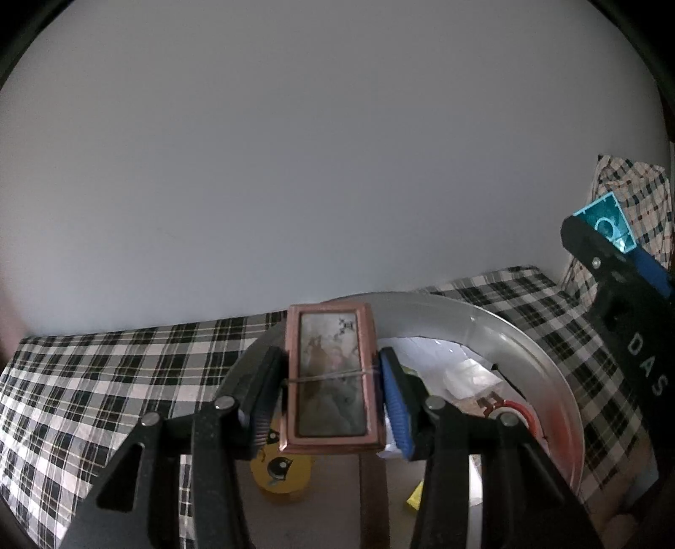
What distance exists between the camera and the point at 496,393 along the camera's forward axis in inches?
6.42

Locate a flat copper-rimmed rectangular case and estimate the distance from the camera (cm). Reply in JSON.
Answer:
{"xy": [330, 376], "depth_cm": 10.1}

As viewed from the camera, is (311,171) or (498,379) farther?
(311,171)

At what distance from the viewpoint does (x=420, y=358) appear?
0.242 meters

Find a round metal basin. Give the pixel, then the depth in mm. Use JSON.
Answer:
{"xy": [544, 363], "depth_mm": 149}

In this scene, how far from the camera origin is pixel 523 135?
256mm

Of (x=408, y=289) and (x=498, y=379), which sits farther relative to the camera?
(x=408, y=289)

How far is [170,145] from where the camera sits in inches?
8.07

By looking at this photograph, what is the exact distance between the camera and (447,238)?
329 millimetres

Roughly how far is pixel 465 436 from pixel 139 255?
0.353m

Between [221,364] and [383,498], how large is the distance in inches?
8.24

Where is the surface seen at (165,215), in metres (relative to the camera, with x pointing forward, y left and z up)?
(0.243, 0.188, 0.085)

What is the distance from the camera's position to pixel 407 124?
0.240 m

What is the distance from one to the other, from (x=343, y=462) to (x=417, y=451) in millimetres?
125

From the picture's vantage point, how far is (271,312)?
33.4cm

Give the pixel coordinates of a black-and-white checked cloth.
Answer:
(106, 372)

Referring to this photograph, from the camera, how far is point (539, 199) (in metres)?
0.323

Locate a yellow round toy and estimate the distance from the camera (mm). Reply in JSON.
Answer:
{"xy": [282, 471], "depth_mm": 125}

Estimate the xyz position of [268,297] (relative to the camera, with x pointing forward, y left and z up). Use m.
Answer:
(0.323, 0.078, -0.009)

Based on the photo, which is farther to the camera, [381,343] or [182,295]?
[182,295]

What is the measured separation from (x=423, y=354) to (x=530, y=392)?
0.388ft
